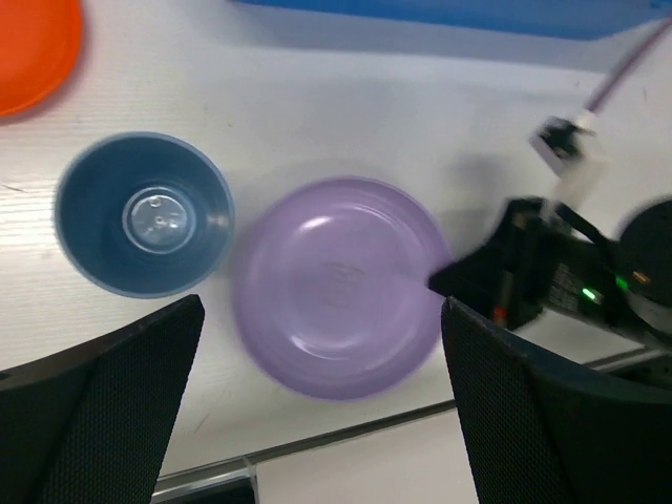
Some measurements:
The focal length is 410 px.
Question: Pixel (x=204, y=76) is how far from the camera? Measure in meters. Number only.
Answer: 0.338

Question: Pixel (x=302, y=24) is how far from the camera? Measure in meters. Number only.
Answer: 0.365

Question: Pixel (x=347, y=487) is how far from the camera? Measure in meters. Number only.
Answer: 0.403

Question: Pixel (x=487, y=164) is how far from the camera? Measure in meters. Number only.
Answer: 0.446

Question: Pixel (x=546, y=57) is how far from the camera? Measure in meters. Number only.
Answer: 0.468

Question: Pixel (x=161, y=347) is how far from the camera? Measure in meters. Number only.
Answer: 0.113

